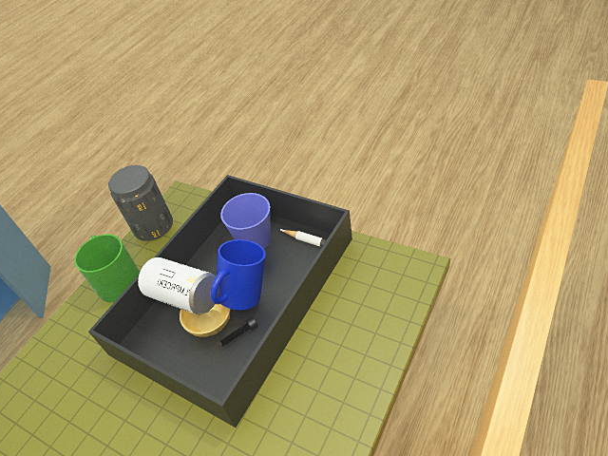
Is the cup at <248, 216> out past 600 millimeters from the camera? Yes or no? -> yes
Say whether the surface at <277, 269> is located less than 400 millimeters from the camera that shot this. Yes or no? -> no
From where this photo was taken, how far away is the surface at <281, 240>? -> 925 millimeters
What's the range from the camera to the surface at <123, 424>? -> 728 millimeters
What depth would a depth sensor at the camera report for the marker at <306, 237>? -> 903 millimeters
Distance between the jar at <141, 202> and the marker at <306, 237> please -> 306 millimeters
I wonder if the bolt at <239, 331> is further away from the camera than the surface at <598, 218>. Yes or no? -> no
